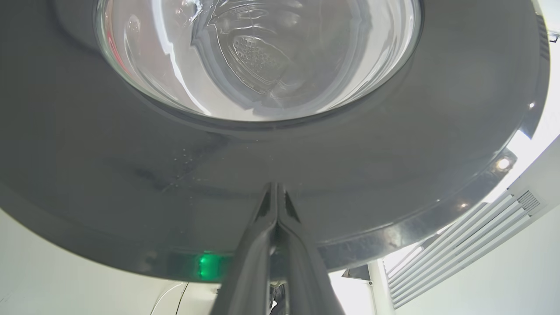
(1) In this picture, how far from the camera is point 67,296 in centimetres? A rough figure will do. Leave out the unit.
Solution: 51
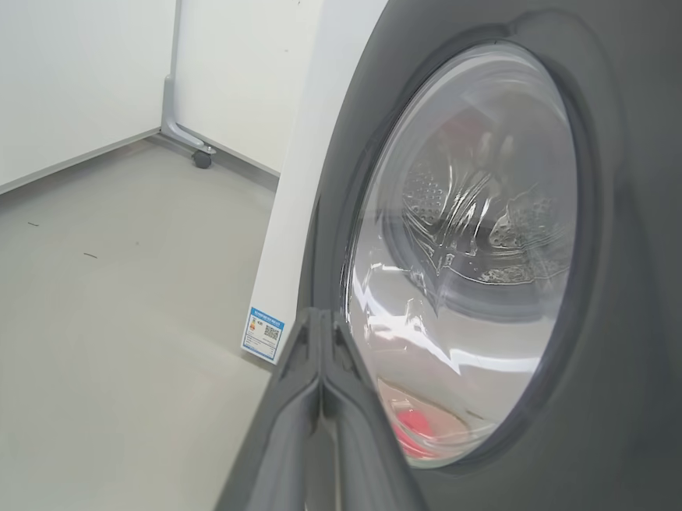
(2) In this picture, how far from the camera is point 147,489 in centimetres? A rough figure will do. Leave out the unit.
Solution: 44
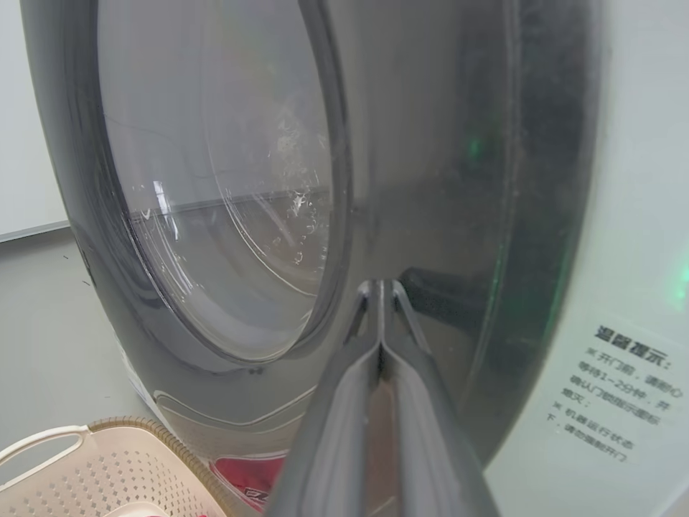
(3) In this picture, how far from the camera is point 15,396 in centimetres? A rough figure will do. Leave out the unit.
Solution: 56
